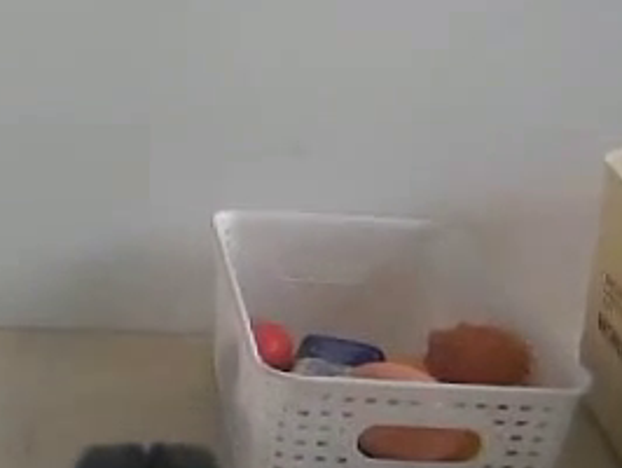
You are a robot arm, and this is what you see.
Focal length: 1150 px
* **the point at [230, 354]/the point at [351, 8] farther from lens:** the point at [351, 8]
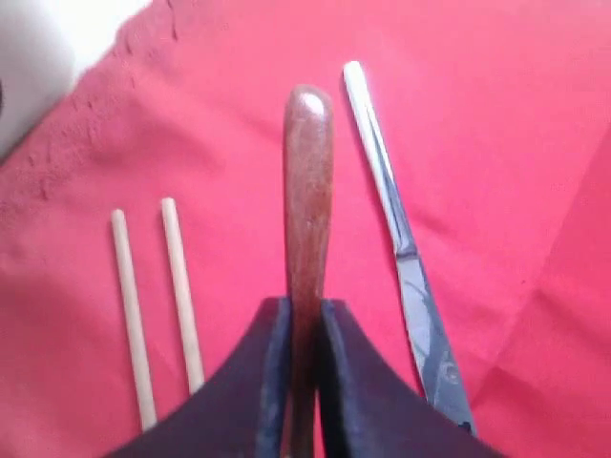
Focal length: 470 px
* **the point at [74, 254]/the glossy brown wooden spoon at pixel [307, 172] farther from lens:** the point at [74, 254]
